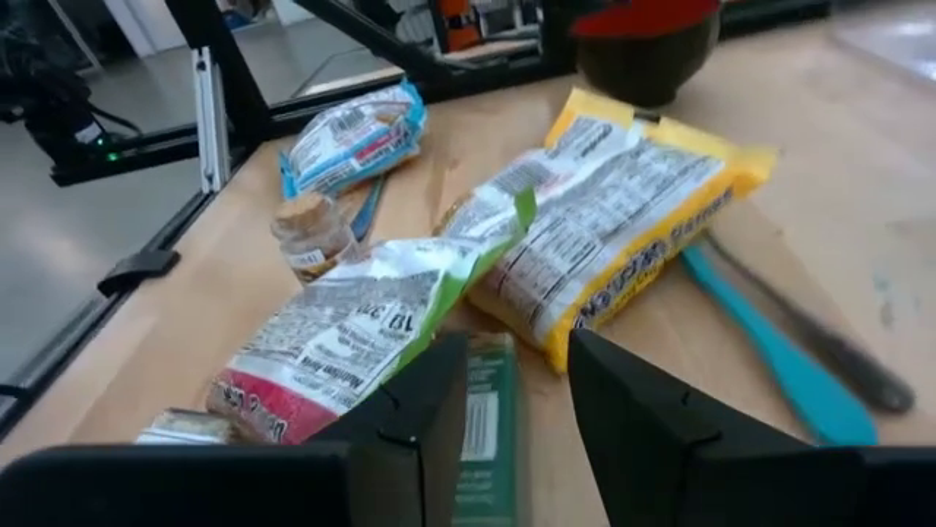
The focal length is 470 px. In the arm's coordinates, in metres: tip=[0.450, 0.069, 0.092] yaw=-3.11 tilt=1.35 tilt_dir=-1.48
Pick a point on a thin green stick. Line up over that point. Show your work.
Thin green stick: pixel (486, 434)
Where the gripper would land: below the picture
Error right in the picture ~ -0.016 m
Error up in the picture ~ 0.011 m
Picture right, in the arm's axes = (cos(yaw), sin(yaw)) = (cos(-3.11), sin(-3.11)) = (-1.000, -0.032)
Picture up, in the arm's axes = (-sin(yaw), cos(yaw)) = (0.032, -1.000)
Move = error right * picture right + error up * picture up = -0.016 * (-1.000, -0.032) + 0.011 * (0.032, -1.000) = (0.016, -0.010) m
Goal = tip + move = (0.450, 0.069) + (0.016, -0.010) = (0.466, 0.059) m
Length of the move = sqrt(0.016**2 + (-0.010)**2) = 0.019 m
Lined up before moving (within 0.02 m)? 0.019 < 0.02, so yes
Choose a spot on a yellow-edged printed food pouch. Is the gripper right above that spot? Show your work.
Yellow-edged printed food pouch: pixel (629, 220)
Where the gripper would land: below the picture
Error right in the picture ~ 0.052 m
Error up in the picture ~ 0.104 m
Picture right, in the arm's axes = (cos(yaw), sin(yaw)) = (cos(-3.11), sin(-3.11)) = (-1.000, -0.032)
Picture up, in the arm's axes = (-sin(yaw), cos(yaw)) = (0.032, -1.000)
Move = error right * picture right + error up * picture up = 0.052 * (-1.000, -0.032) + 0.104 * (0.032, -1.000) = (-0.049, -0.106) m
Goal = tip + move = (0.450, 0.069) + (-0.049, -0.106) = (0.401, -0.037) m
Length of the move = sqrt((-0.049)**2 + (-0.106)**2) = 0.117 m
Lined up (within 0.02 m)? 0.117 >= 0.02, so no
